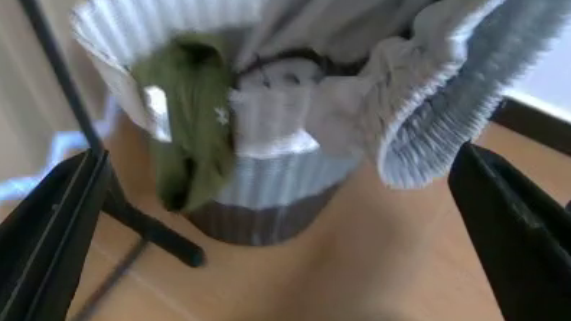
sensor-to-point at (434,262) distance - 93.7 cm
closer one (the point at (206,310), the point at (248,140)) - the point at (248,140)
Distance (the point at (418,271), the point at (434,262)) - 3.8 cm
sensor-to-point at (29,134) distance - 91.7 cm
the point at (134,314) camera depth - 85.0 cm
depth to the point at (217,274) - 90.2 cm
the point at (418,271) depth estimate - 92.5 cm
